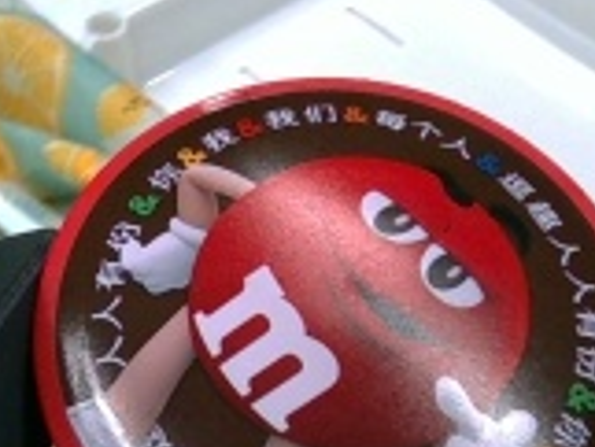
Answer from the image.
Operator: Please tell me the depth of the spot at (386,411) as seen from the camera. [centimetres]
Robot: Roughly 8 centimetres from the viewpoint.
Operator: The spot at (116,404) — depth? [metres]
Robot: The camera is 0.08 metres from the spot at (116,404).
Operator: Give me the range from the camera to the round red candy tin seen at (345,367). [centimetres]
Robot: Looks like 8 centimetres.
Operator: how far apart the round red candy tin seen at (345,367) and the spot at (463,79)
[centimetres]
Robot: It's about 29 centimetres.
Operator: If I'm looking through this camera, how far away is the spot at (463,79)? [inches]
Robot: That's 14 inches.
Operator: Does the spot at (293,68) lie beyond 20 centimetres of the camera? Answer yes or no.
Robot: yes
